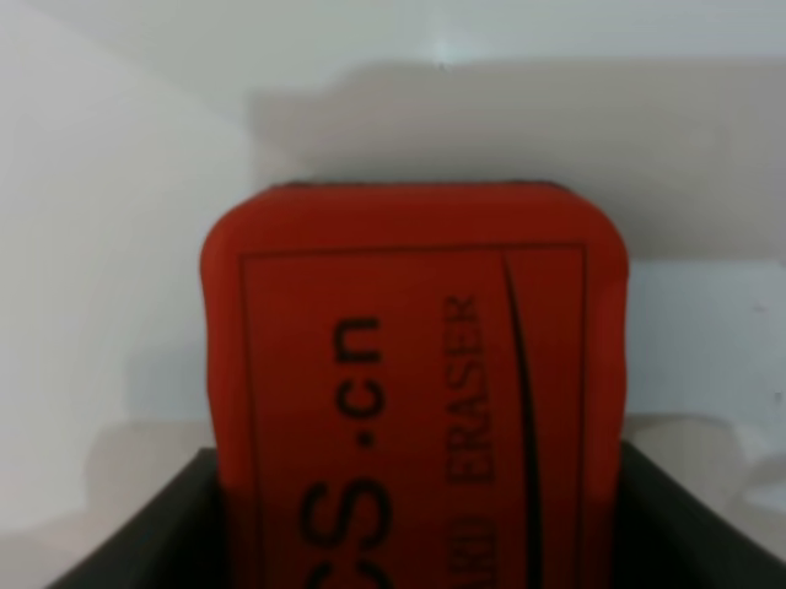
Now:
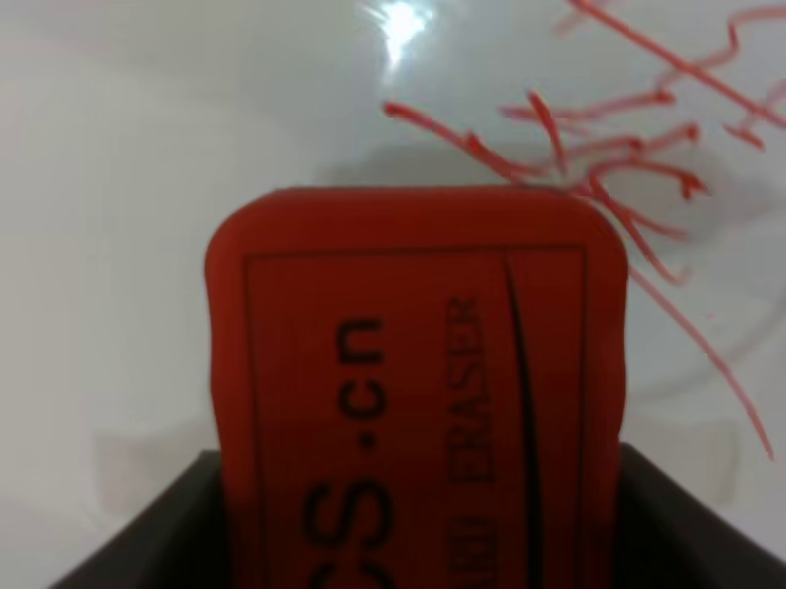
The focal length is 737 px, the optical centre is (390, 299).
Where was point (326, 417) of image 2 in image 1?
moved
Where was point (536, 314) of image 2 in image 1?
moved
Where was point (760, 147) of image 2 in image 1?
out of view
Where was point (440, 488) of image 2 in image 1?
moved
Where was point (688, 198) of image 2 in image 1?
out of view
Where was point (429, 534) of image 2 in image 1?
moved
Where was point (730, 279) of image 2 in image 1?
out of view
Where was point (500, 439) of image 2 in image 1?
moved
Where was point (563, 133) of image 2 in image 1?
out of view
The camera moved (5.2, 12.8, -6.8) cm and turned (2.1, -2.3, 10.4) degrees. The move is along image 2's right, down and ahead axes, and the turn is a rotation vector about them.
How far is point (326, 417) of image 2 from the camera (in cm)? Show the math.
Same point in image 1: it moved, so can't triangulate
Depth ≈ 9.7 cm
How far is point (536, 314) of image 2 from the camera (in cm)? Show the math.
Same point in image 1: it moved, so can't triangulate
Depth ≈ 9.6 cm
